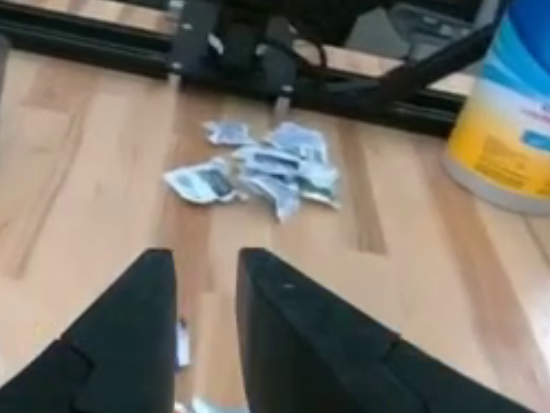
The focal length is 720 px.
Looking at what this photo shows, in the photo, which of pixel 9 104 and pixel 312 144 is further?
pixel 312 144

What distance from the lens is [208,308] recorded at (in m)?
0.447

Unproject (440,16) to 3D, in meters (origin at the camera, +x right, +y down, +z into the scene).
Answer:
(0.538, -0.637, 2.483)

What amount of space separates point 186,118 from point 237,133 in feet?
0.158

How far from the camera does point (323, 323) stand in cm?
8.2

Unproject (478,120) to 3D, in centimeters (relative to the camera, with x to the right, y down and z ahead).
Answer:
(16.6, -7.4, 63.6)

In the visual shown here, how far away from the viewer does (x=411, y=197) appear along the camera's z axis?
623 millimetres

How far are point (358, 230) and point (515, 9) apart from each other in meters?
0.218

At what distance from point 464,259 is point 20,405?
534 mm

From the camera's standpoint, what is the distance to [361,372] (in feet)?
0.234

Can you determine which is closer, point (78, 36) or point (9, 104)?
point (9, 104)

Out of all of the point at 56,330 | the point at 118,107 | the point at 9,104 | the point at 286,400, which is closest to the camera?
the point at 286,400

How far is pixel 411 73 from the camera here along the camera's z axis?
0.710 meters

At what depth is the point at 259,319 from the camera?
0.308 feet

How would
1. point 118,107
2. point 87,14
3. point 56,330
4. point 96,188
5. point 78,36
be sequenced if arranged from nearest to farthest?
point 56,330 < point 96,188 < point 118,107 < point 78,36 < point 87,14

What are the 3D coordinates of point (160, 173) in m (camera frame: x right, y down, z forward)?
(-0.091, -0.026, 0.557)

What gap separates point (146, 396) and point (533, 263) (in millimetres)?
562

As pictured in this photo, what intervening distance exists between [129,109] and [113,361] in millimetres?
581

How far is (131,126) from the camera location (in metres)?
0.604

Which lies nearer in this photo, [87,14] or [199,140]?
[199,140]

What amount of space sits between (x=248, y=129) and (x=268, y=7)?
0.118m

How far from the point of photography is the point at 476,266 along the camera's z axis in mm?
564

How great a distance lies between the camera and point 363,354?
75 mm
